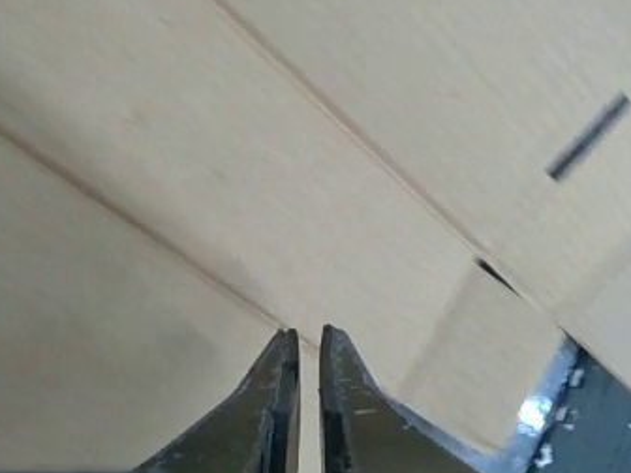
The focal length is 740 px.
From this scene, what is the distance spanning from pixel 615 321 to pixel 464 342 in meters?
0.069

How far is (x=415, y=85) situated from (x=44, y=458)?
0.132 metres

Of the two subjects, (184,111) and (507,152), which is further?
(507,152)

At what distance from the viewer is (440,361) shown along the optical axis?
0.686 ft

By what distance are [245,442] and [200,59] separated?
107 millimetres

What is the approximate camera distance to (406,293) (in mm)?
205

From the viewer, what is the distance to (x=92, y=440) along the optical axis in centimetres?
15.4

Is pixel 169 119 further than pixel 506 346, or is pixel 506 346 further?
pixel 506 346

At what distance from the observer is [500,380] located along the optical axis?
22.3 centimetres

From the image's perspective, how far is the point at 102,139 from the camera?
0.159 meters

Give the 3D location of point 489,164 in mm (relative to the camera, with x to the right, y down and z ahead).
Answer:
(51, -21, 219)

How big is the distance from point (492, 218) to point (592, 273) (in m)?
0.049

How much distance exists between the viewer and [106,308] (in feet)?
0.514

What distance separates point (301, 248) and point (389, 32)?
62mm

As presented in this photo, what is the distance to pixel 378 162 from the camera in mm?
200

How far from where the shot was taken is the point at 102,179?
158 mm

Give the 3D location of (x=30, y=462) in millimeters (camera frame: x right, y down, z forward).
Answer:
(-57, 46, 147)

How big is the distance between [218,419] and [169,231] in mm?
76

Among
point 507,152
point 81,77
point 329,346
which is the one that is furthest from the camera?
point 507,152

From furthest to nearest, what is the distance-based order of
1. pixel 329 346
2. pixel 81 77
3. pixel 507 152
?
pixel 507 152
pixel 81 77
pixel 329 346

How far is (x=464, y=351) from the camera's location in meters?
0.214

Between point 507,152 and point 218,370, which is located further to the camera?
point 507,152

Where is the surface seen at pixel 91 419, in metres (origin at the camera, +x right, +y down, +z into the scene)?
(-0.047, 0.039, 0.154)
